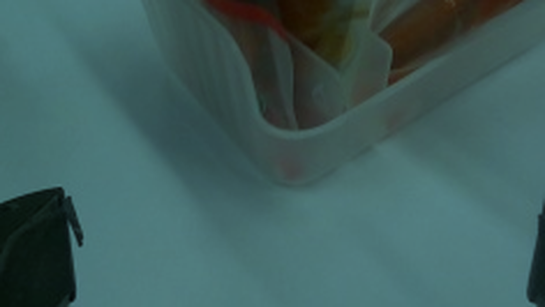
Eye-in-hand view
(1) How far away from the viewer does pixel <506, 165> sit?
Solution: ~251 mm
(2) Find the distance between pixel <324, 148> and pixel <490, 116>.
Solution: ~107 mm
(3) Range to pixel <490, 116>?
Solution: ~270 mm
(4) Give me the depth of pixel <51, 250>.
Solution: ~81 mm
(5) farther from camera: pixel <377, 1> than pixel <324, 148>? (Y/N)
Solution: Y
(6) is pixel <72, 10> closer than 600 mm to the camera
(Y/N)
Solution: Y
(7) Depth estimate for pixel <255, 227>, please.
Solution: ~232 mm
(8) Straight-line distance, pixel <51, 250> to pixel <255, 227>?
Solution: ~155 mm
